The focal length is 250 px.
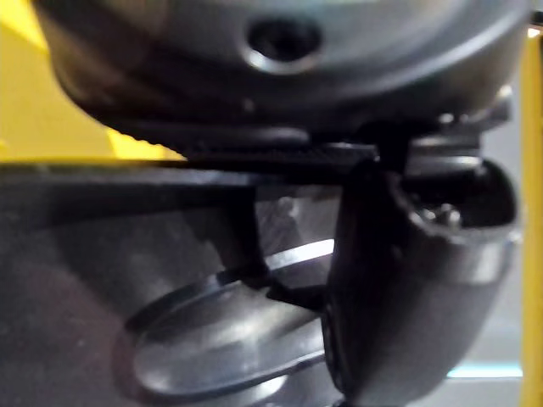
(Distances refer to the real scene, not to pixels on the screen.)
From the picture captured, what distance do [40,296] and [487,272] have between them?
4.31 inches

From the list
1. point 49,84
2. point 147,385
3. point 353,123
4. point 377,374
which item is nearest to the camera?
point 353,123

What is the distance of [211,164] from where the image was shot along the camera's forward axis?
0.228ft

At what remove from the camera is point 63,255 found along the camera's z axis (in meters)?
0.068

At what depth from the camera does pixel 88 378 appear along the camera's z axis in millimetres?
84

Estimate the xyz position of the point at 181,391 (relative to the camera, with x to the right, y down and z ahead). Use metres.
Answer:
(-0.039, 0.066, 0.097)

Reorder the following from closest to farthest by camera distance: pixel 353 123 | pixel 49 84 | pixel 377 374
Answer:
pixel 353 123
pixel 377 374
pixel 49 84

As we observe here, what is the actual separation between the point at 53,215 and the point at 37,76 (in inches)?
4.90

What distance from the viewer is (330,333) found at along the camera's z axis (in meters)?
0.087

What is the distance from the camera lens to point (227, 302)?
0.316ft

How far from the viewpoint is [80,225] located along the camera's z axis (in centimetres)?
6.7

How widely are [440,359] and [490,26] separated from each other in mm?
72

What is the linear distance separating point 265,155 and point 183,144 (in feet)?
0.066

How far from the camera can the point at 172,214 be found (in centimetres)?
7.7

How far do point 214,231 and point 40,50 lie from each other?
0.150 m

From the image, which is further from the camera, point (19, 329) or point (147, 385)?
point (147, 385)

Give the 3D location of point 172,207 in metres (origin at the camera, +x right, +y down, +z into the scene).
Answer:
(-0.032, -0.003, 0.074)

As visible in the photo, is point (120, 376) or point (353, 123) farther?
point (120, 376)

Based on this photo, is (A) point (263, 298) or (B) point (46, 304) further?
(A) point (263, 298)

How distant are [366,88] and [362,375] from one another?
76 mm

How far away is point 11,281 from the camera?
65 mm

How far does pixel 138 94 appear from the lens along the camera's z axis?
48mm

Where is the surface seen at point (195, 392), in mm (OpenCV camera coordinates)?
(-34, 68, 99)
